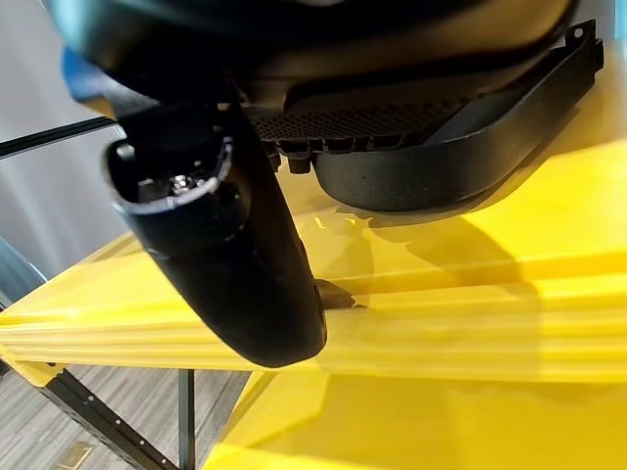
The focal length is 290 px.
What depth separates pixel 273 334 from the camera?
0.251 ft

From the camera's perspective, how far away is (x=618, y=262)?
0.306 ft

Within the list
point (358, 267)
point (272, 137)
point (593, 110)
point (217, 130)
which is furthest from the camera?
point (593, 110)

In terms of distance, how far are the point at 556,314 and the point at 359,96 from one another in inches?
3.81

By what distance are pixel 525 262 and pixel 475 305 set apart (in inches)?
0.93

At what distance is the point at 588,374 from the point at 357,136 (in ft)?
0.382

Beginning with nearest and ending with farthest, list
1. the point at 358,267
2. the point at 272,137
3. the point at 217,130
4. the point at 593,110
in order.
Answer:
the point at 217,130 < the point at 272,137 < the point at 358,267 < the point at 593,110

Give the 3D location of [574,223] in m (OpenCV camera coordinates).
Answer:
(0.098, -0.007, 0.111)

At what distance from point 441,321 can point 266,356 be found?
6.6cm

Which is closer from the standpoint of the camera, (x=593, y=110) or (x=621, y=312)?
(x=621, y=312)

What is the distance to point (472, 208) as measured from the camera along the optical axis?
0.140 m

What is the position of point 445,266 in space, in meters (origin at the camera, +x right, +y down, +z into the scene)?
(0.051, 0.009, 0.114)

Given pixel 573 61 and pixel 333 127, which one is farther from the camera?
pixel 573 61

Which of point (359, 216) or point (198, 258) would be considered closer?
point (198, 258)

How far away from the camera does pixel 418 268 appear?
11.7cm

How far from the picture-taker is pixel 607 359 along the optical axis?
3.87 inches

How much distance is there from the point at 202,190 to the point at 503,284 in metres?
0.104

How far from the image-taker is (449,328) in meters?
0.109

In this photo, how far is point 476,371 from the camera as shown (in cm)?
11.6

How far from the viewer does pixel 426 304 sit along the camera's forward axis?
110mm

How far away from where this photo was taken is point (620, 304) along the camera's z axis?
0.090m

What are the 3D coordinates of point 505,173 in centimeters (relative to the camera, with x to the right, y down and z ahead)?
(9.2, -3.3, 14.1)

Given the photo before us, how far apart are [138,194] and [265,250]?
0.027 m
